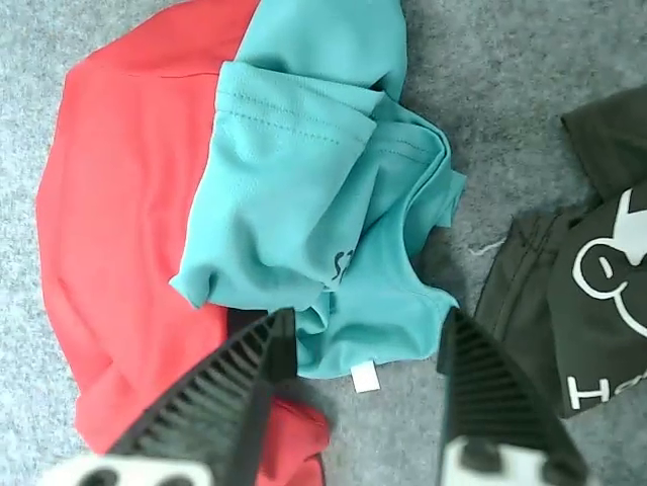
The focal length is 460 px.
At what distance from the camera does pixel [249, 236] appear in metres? roughly 0.166m
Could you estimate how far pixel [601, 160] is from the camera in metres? roughly 0.235m
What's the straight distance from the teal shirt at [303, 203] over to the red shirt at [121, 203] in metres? roughly 0.124m
